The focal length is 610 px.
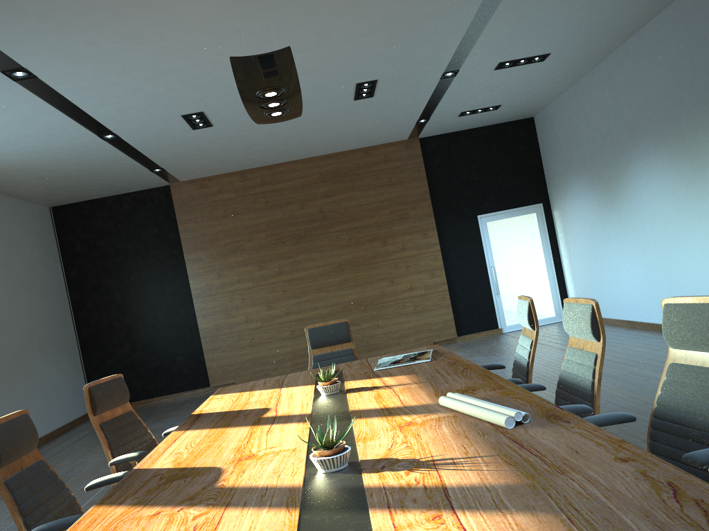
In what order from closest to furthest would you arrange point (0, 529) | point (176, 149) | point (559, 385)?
point (559, 385) → point (0, 529) → point (176, 149)

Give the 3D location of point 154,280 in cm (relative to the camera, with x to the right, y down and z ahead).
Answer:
(-351, -24, 1074)

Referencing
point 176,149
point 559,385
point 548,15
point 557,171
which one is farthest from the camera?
point 557,171

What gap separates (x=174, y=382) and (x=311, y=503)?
31.1 feet

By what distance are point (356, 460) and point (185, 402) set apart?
28.1 feet

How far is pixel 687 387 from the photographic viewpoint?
91.3 inches

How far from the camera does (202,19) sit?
4900mm

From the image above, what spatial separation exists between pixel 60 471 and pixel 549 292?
827 cm

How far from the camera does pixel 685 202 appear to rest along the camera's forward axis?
7047 millimetres

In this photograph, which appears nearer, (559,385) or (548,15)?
(559,385)

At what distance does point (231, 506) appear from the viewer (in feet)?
6.36

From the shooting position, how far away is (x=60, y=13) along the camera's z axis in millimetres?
4390

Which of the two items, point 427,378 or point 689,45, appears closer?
point 427,378

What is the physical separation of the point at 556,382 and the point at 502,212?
5232mm

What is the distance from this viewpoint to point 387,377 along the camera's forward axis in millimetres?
3801

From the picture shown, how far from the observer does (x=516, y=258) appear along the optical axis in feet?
36.2

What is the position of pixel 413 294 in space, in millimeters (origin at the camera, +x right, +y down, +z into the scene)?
(1034, 19, 10842)

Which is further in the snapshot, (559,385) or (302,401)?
(302,401)

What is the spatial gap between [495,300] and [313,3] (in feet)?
23.3

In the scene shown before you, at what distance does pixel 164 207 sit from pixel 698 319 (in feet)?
32.1

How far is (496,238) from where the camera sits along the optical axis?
11.0 metres

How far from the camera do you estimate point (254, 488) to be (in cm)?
208

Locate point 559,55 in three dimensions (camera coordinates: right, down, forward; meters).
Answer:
(2.56, -2.99, 7.68)
